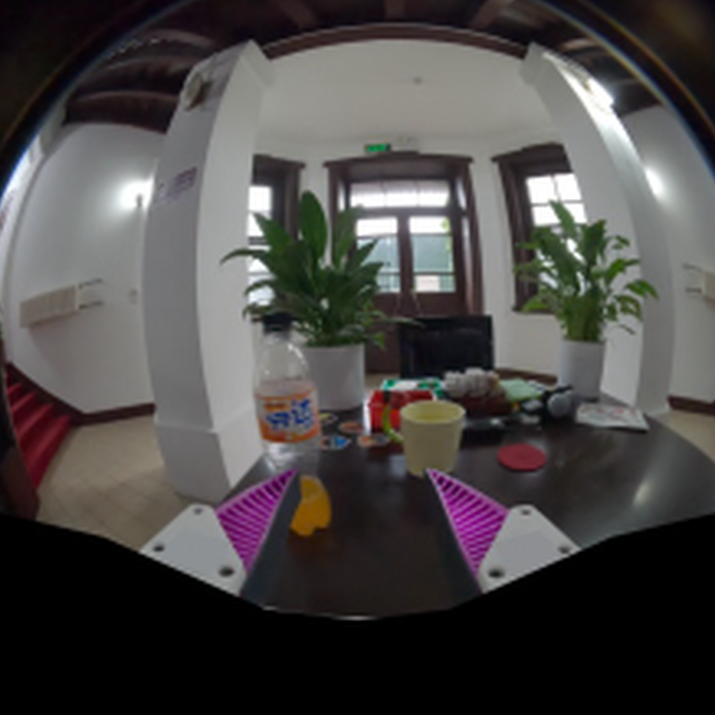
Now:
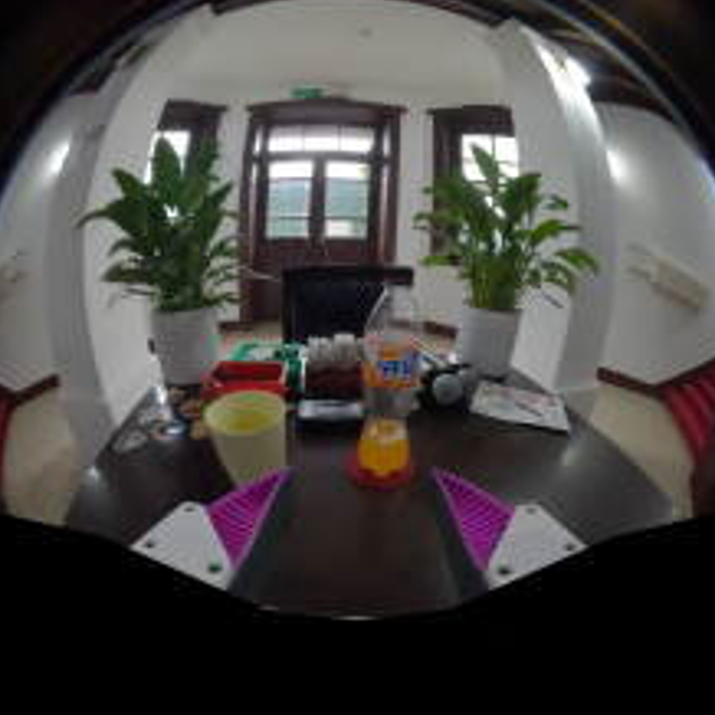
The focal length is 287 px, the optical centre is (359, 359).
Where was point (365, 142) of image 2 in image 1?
[441, 195]
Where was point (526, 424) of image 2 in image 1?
[615, 427]
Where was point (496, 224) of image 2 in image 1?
[578, 268]
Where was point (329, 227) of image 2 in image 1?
[419, 283]
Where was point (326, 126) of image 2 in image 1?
[402, 181]
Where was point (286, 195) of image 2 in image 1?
[376, 252]
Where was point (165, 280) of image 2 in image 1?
[323, 320]
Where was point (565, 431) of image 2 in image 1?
[645, 429]
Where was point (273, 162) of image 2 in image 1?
[359, 219]
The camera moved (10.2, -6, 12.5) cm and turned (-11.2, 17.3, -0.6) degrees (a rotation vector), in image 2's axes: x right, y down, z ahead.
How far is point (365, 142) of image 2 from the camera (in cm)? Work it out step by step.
Match in image 1: (441, 195)
Lens distortion: too large to triangulate
Depth ~ 295.6 cm
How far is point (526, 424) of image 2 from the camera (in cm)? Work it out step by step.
Match in image 1: (615, 427)
Lens distortion: too large to triangulate
Depth ~ 44.6 cm
